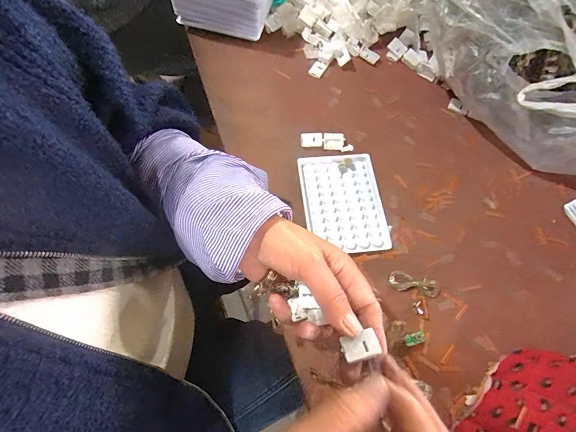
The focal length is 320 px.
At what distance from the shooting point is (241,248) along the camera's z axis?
0.865ft

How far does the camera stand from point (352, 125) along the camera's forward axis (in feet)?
1.450

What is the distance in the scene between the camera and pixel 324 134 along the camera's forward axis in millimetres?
424

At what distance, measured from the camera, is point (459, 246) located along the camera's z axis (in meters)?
0.376

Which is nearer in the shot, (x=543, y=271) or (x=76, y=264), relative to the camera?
(x=76, y=264)

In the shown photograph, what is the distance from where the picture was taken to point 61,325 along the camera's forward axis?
0.766ft

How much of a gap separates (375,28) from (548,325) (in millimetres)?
459

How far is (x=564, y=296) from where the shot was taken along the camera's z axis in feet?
1.167

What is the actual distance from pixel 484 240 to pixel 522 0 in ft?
0.862

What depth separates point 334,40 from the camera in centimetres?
48.9

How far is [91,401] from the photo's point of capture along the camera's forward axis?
0.221 meters

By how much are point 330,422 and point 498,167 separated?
1.273 ft

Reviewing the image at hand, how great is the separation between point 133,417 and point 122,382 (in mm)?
29

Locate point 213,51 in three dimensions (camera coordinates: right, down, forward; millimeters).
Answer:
(-116, -256, 500)

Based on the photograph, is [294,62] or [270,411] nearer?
[270,411]

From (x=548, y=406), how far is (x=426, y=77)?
1.419ft

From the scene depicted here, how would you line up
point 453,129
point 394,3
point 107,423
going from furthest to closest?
point 394,3 > point 453,129 > point 107,423

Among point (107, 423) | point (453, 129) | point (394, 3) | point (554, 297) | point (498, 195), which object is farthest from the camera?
point (394, 3)

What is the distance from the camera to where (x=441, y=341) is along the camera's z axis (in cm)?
33.3

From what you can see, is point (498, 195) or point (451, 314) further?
point (498, 195)

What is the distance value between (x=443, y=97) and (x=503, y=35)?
0.122m

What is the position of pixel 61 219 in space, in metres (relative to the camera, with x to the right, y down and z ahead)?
(-0.159, 0.002, 0.225)

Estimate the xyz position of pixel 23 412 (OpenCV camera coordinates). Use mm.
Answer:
(-153, 114, 186)
